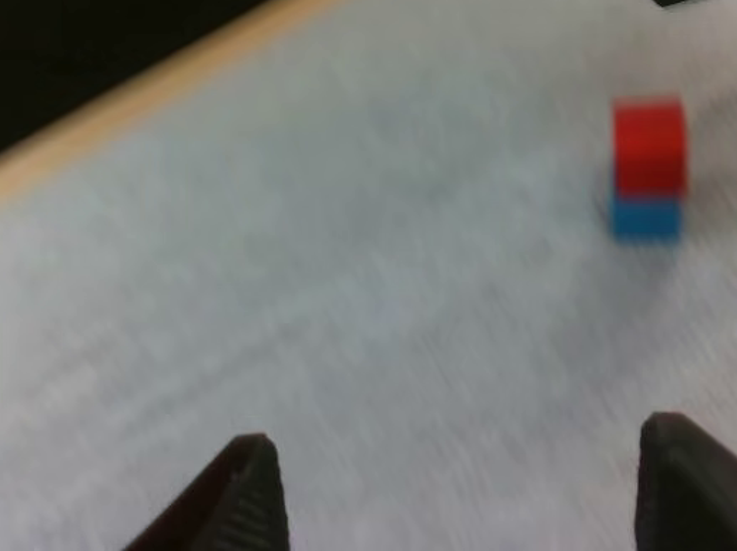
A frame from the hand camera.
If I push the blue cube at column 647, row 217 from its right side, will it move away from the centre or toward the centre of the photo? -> toward the centre
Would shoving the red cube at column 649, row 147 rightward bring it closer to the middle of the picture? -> no
